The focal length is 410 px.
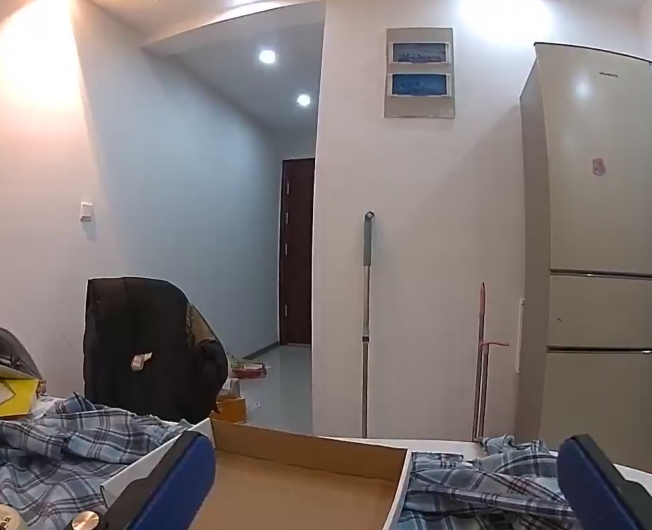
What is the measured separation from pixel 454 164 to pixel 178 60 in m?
2.252

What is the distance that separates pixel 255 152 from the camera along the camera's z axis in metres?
4.181

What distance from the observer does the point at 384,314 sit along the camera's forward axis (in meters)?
1.774

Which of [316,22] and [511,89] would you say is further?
[316,22]

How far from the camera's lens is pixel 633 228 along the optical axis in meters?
1.047

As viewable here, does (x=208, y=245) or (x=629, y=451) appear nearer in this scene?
(x=629, y=451)

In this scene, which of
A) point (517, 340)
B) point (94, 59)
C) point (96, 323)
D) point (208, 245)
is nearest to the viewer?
point (96, 323)

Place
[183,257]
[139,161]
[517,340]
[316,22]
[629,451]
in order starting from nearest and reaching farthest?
1. [629,451]
2. [517,340]
3. [316,22]
4. [139,161]
5. [183,257]

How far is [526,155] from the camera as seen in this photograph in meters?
1.515

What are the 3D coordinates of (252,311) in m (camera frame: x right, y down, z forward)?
(-0.766, 0.464, 4.122)

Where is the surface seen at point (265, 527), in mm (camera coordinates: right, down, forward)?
(-60, 224, 298)

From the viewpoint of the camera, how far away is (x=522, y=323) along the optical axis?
5.162 ft

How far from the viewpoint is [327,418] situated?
1.834 meters

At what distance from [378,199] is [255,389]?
192.5 cm

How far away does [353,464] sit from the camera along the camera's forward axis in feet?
1.258

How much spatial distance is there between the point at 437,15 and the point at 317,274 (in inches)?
57.10

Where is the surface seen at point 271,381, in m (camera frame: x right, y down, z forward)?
(-0.469, 0.961, 3.289)

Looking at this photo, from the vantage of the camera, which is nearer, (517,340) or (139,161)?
(517,340)

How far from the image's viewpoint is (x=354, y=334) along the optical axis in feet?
5.933

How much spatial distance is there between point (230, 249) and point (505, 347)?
2.720 meters

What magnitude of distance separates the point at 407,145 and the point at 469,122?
0.302 m

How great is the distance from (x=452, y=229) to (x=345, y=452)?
1462mm

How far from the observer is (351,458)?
0.384 metres
